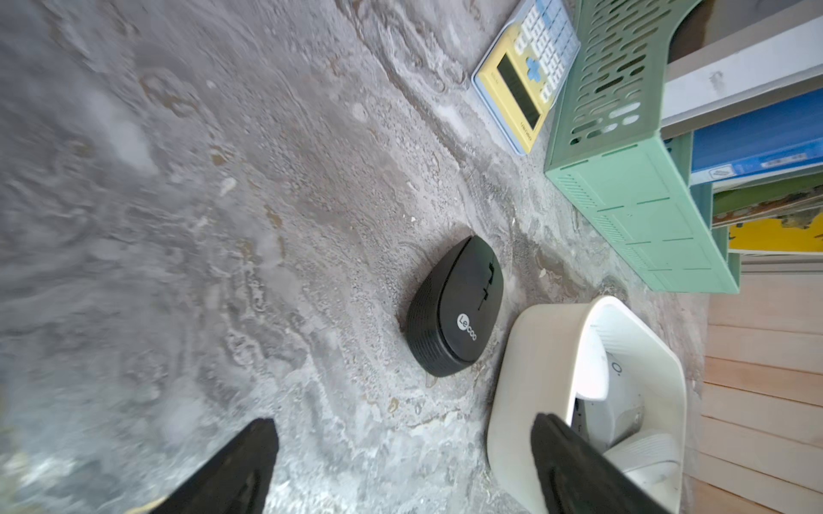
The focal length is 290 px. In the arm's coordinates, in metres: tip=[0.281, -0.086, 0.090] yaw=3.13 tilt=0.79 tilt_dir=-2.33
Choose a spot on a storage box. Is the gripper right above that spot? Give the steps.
Storage box: pixel (526, 356)
Going straight down, the gripper lands at: (324, 370)
Error right in the image ≈ 0.139 m
Error up in the image ≈ -0.004 m
Image right, in the arm's axes = (cos(yaw), sin(yaw)) = (cos(3.13), sin(3.13)) = (-1.000, 0.012)
Image up, in the arm's axes = (-sin(yaw), cos(yaw)) = (-0.012, -1.000)
Move = error right × image right + error up × image up = 0.139 × (-1.000, 0.012) + (-0.004) × (-0.012, -1.000) = (-0.139, 0.006) m
Goal = tip + move = (0.281, -0.086) + (-0.139, 0.006) = (0.142, -0.080) m
Length of the move = √((-0.139)² + 0.006²) = 0.139 m
Lined up (within 0.02 m)? 0.139 ≥ 0.02, so no
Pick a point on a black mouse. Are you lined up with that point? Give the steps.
Black mouse: pixel (455, 306)
Going straight down, the gripper lands at: (324, 370)
Error right in the image ≈ 0.072 m
Error up in the image ≈ 0.032 m
Image right, in the arm's axes = (cos(yaw), sin(yaw)) = (cos(3.13), sin(3.13)) = (-1.000, 0.012)
Image up, in the arm's axes = (-sin(yaw), cos(yaw)) = (-0.012, -1.000)
Move = error right × image right + error up × image up = 0.072 × (-1.000, 0.012) + 0.032 × (-0.012, -1.000) = (-0.072, -0.031) m
Goal = tip + move = (0.281, -0.086) + (-0.072, -0.031) = (0.209, -0.117) m
Length of the move = √((-0.072)² + (-0.031)²) = 0.078 m
Lined up (within 0.02 m)? 0.078 ≥ 0.02, so no
